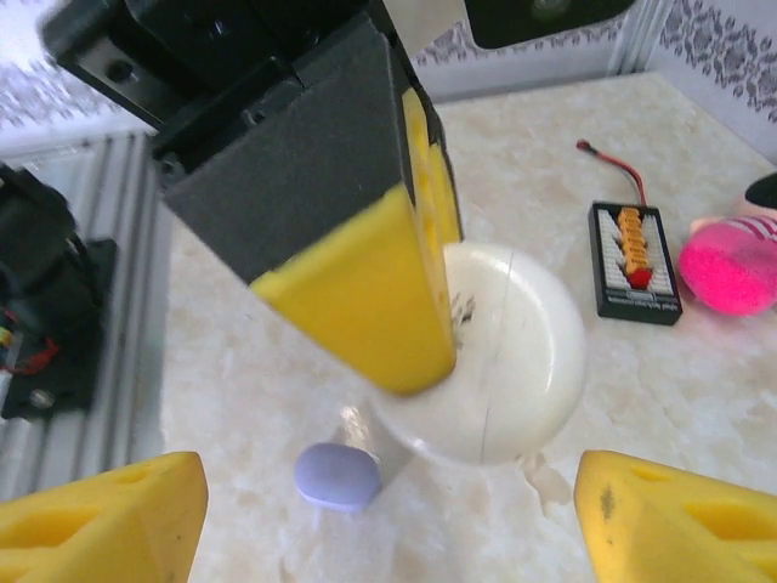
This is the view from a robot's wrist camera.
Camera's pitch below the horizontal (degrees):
50°
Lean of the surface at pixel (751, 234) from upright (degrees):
80°
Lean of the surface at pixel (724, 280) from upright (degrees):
19°
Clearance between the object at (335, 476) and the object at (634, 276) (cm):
24.0 cm
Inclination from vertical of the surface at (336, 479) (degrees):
84°
